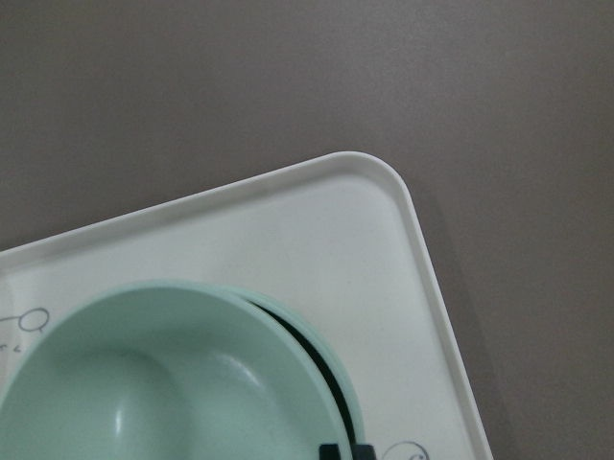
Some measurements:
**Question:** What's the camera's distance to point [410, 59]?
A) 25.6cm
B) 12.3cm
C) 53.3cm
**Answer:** A) 25.6cm

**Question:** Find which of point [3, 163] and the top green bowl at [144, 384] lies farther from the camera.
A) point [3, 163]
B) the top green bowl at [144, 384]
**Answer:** A) point [3, 163]

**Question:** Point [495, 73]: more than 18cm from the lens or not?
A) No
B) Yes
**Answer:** B) Yes

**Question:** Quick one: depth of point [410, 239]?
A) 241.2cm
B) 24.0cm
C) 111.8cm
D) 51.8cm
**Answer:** B) 24.0cm

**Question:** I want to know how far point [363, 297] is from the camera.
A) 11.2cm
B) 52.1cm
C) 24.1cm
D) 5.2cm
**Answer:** C) 24.1cm

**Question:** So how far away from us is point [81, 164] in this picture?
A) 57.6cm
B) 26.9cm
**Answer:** B) 26.9cm

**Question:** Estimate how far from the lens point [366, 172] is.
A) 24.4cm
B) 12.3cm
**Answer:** A) 24.4cm

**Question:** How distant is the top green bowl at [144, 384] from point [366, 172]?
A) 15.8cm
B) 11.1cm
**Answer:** A) 15.8cm

